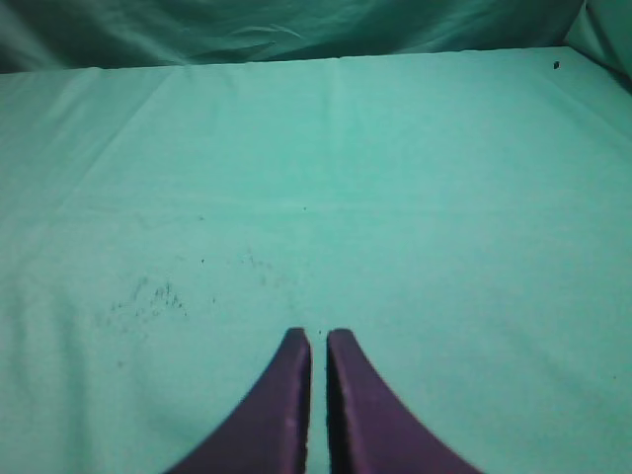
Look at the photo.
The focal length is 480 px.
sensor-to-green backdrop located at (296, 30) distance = 0.67 metres
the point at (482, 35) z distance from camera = 0.65 metres
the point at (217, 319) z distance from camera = 0.31 metres
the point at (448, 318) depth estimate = 0.30 metres
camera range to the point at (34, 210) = 0.43 metres
